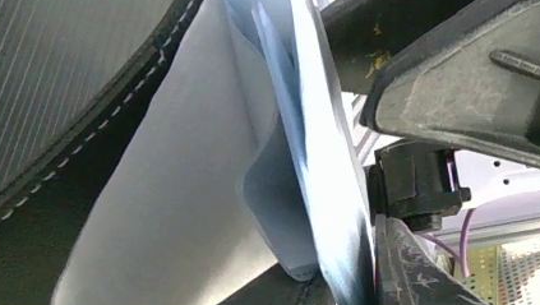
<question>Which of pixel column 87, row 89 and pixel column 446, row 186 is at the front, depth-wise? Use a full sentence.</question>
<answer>Between pixel column 87, row 89 and pixel column 446, row 186, the one more in the foreground is pixel column 87, row 89.</answer>
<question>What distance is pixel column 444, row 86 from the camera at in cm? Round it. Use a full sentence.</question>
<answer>Along the camera's viewing axis, pixel column 444, row 86 is 12cm out.</answer>
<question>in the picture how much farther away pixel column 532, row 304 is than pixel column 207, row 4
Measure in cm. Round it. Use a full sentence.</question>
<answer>Pixel column 532, row 304 sits deeper in the scene than pixel column 207, row 4, by 66cm.</answer>
